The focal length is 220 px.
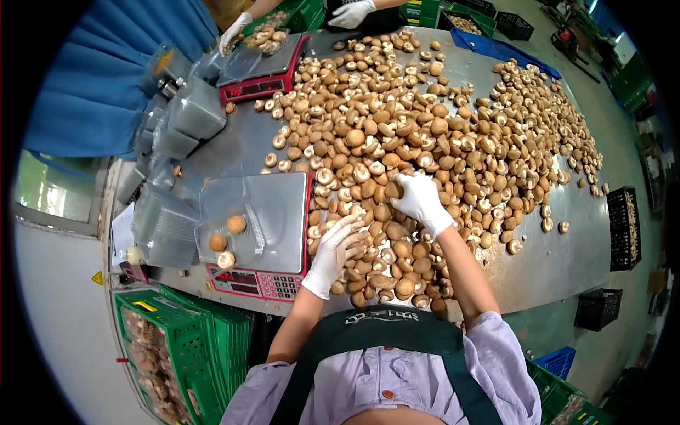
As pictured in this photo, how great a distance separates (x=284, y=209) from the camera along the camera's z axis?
459 mm

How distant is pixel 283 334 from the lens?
349 millimetres

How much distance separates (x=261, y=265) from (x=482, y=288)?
0.437 meters

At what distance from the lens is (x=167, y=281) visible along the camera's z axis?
22.99 inches

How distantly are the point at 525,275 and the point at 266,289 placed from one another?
0.694 meters

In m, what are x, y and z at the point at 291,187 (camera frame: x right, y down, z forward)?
(-0.120, -0.065, 0.458)

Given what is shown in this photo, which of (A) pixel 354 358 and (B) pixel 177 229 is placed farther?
(B) pixel 177 229

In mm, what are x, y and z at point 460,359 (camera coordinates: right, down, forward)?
(144, 181, 207)

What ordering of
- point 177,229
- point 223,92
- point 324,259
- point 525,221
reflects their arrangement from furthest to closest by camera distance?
point 223,92, point 525,221, point 177,229, point 324,259

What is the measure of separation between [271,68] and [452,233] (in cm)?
71.2

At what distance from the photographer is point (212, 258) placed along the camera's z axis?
454mm

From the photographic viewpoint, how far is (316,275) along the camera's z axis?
36.2 centimetres

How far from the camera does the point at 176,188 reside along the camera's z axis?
640 mm

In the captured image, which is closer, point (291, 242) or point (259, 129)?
point (291, 242)

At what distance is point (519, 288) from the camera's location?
43.8 centimetres

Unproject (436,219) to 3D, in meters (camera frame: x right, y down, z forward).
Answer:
(0.159, 0.002, 0.369)

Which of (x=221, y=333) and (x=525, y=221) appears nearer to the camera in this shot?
(x=525, y=221)

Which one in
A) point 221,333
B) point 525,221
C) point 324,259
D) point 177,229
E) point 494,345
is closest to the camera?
point 494,345

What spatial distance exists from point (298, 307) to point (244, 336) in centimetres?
49.1

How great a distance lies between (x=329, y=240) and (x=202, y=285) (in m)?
0.500

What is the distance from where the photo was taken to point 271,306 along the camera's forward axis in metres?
0.521

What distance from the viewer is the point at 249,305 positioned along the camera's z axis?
20.83 inches

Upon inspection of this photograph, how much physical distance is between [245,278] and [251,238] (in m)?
0.122
